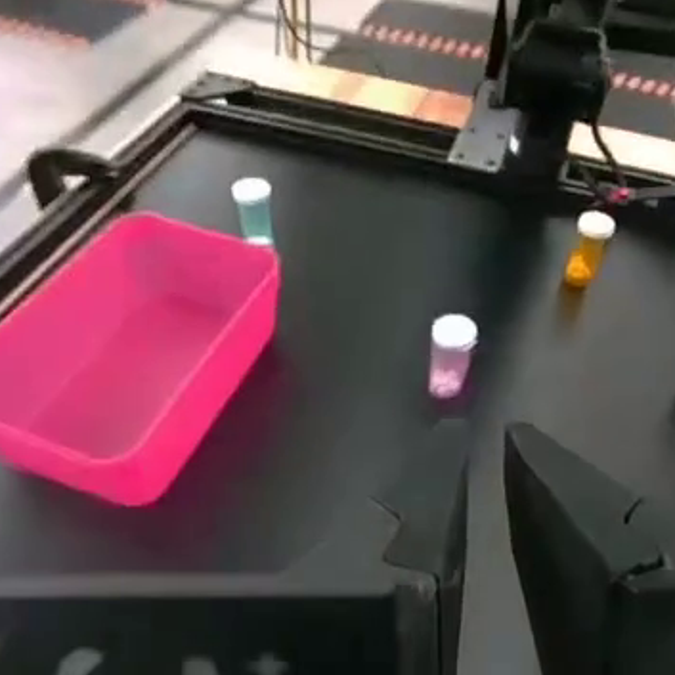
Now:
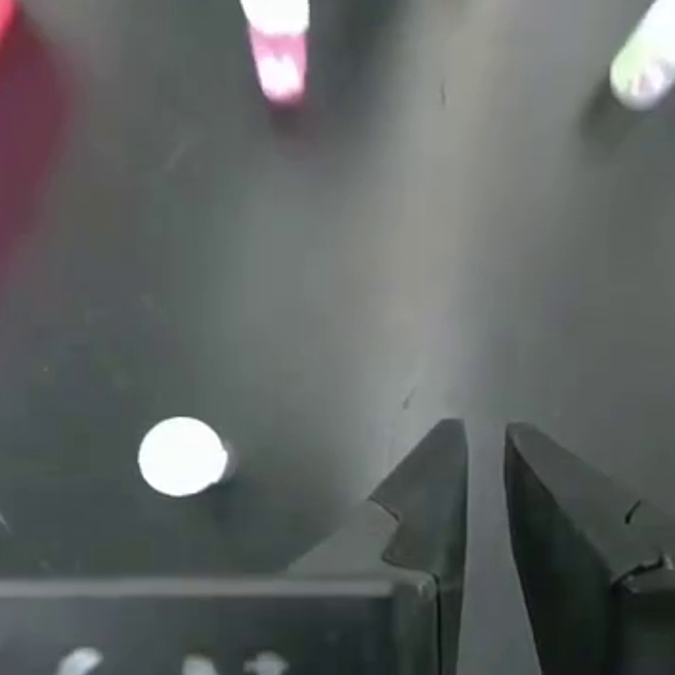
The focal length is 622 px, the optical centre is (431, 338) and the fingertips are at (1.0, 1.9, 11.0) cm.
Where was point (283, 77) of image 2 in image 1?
[447, 381]
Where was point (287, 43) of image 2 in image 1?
[456, 357]
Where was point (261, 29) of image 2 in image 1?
[441, 344]
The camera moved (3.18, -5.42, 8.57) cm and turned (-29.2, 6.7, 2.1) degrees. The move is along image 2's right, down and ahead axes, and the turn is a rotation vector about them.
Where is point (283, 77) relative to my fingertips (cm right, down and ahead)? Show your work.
Match in image 1: (447, 381)
Lens distortion: small
Corrected for the turn = (447, 381) rotated by (29.2, -6.7, -2.1) degrees = (366, 45)
Parallax in x = 366 - 283 = 83 px
Pixels from centre = 366 - 431 = -65 px
Depth = (focal length · move right - pixels from centre · move ahead) / parallax = (622 · 3.18 - (-65) · 8.57) / 83 = (1977.96 - (-557.05)) / 83 = 2535.01 / 83 = 30.5 cm
Right of the camera = (x - centre x) · depth / focal length = (283 - 431) · 30.5 / 622 = -7.3 cm
Down from the camera = (y - centre y) · depth / focal length = (77 - 338) · 30.5 / 622 = -12.8 cm
From the fingertips = (right, down, depth) - fingertips = (-7.3, -12.8, 30.5) - (1.0, 1.9, 11.0) = (-8.3, -14.7, 19.5) cm
Between the fingers? no
